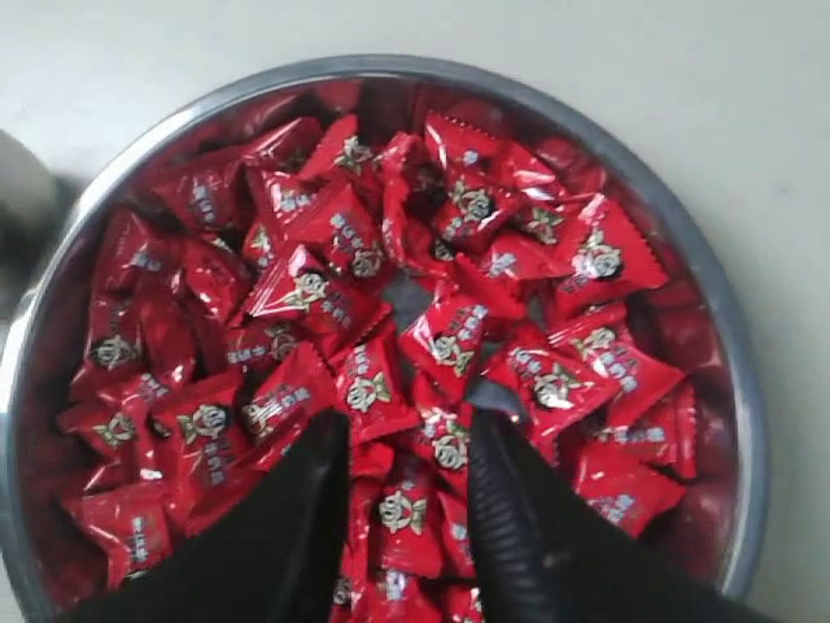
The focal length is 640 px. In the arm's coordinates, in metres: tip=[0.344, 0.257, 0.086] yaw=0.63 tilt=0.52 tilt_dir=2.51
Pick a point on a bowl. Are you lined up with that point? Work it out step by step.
Bowl: at (742, 391)
Going straight down, the gripper lands at: (451, 421)
Error right in the picture ≈ 0.083 m
Error up in the picture ≈ 0.012 m
Picture right, in the arm's axes = (cos(yaw), sin(yaw)) = (cos(0.63), sin(0.63)) = (0.808, 0.589)
Picture up, in the arm's axes = (-sin(yaw), cos(yaw)) = (-0.589, 0.808)
Move = error right × picture right + error up × picture up = 0.083 × (0.808, 0.589) + 0.012 × (-0.589, 0.808) = (0.060, 0.059) m
New position = tip + move = (0.344, 0.257) + (0.060, 0.059) = (0.404, 0.316) m
Length of the move = √(0.060² + 0.059²) = 0.084 m
Lined up (within 0.02 m)? 0.084 ≥ 0.02, so no
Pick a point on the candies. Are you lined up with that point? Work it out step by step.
Candies: at (409, 508)
Going straight down, the gripper lands at: (451, 421)
Error right in the picture ≈ -0.014 m
Error up in the picture ≈ -0.027 m
Picture right, in the arm's axes = (cos(yaw), sin(yaw)) = (cos(0.63), sin(0.63)) = (0.808, 0.589)
Picture up, in the arm's axes = (-sin(yaw), cos(yaw)) = (-0.589, 0.808)
Move = error right × picture right + error up × picture up = -0.014 × (0.808, 0.589) + (-0.027) × (-0.589, 0.808) = (0.005, -0.030) m
New position = tip + move = (0.344, 0.257) + (0.005, -0.030) = (0.349, 0.227) m
Length of the move = √(0.005² + (-0.030)²) = 0.030 m
Lined up (within 0.02 m)? 0.030 ≥ 0.02, so no
